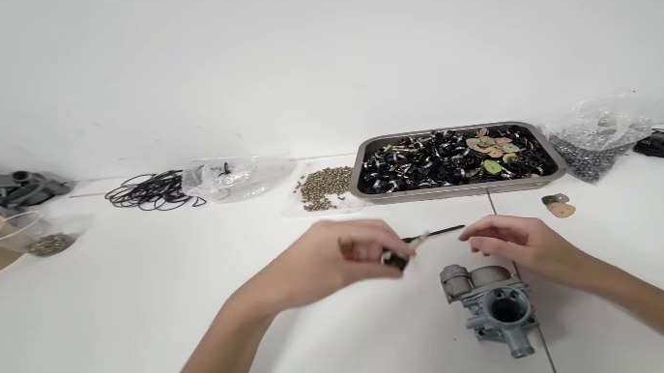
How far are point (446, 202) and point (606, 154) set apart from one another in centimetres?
25.8

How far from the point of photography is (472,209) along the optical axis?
39.8 centimetres

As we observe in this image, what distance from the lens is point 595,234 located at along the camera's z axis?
0.310m

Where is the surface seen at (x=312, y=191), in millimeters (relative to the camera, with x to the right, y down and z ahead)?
(-27, 11, 548)

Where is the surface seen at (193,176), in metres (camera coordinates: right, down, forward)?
(-0.220, -0.026, 0.609)

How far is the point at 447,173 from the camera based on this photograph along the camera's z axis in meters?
0.418

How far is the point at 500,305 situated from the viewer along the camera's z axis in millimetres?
245

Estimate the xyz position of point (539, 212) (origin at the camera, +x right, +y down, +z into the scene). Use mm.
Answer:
(272, 50, 359)

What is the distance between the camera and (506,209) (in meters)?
0.383

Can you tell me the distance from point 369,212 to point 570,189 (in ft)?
0.977

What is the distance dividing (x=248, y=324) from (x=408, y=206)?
10.51 inches

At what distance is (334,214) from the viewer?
474 mm

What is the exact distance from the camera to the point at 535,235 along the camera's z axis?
0.256 metres

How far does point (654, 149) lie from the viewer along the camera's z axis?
361mm

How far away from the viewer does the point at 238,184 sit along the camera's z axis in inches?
23.03

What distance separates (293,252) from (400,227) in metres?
0.180

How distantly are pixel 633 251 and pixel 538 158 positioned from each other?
19.8 cm

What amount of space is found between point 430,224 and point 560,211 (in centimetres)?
17.7
